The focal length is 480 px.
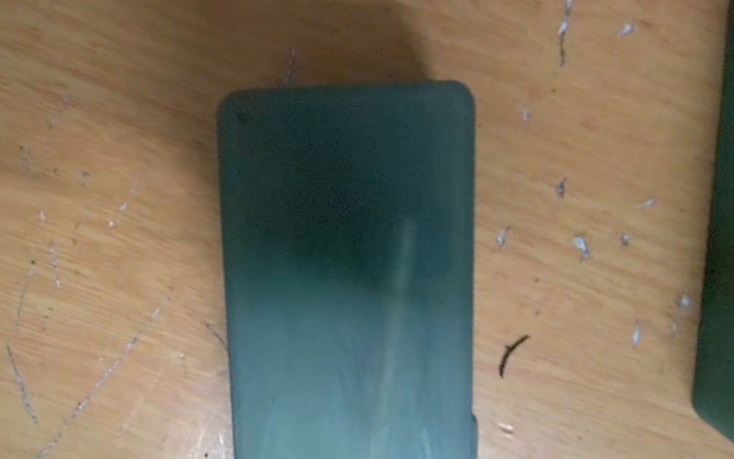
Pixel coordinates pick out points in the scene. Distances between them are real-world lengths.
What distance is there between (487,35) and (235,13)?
7.8 cm

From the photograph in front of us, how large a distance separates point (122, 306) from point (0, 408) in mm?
58

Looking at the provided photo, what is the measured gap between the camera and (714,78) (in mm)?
171

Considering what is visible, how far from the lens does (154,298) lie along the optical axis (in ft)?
0.501

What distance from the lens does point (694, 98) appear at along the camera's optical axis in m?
0.171

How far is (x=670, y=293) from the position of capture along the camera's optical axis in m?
0.178

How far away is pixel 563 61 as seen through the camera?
16.3 centimetres

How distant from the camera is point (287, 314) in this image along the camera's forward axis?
11.5cm

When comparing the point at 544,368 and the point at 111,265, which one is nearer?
the point at 111,265

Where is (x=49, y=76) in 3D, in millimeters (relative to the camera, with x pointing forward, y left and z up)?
(139, 102, 46)

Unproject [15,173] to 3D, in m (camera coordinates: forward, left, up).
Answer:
(0.141, 0.116, 0.017)

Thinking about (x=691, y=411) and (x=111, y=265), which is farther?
(x=691, y=411)

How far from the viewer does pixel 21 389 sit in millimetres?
149

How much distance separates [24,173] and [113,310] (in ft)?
0.170

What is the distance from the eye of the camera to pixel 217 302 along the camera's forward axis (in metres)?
0.156

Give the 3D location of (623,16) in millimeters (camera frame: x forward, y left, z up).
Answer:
(164, -75, 60)

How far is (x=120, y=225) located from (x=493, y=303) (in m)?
0.125

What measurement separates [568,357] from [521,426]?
27mm

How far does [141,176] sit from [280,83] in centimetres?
5.3

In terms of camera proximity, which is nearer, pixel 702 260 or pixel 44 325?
pixel 44 325

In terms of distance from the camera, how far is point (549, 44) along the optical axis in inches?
6.38
